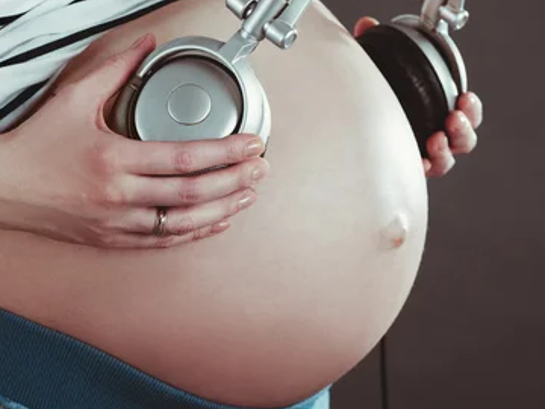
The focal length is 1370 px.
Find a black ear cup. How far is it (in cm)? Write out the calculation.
Pixel: (409, 79)
Opposite edges: (377, 26), (439, 129)
Size in pixels = √((439 − 377)² + (129 − 26)²) = 120 px
Actual size ≈ 9.0 cm
Distance = focal length × actual size ÷ size in pixels = 1370 × 9.0 ÷ 120 = 102.8 cm
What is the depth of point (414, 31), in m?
1.022
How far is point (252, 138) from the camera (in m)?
0.779
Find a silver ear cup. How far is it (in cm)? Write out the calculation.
Pixel: (191, 96)
Opposite edges: (118, 97), (264, 94)
Size in pixels = √((264 − 118)² + (97 − 94)²) = 146 px
Actual size ≈ 8.3 cm
Distance = focal length × actual size ÷ size in pixels = 1370 × 8.3 ÷ 146 = 77.9 cm
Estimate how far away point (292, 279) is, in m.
0.870
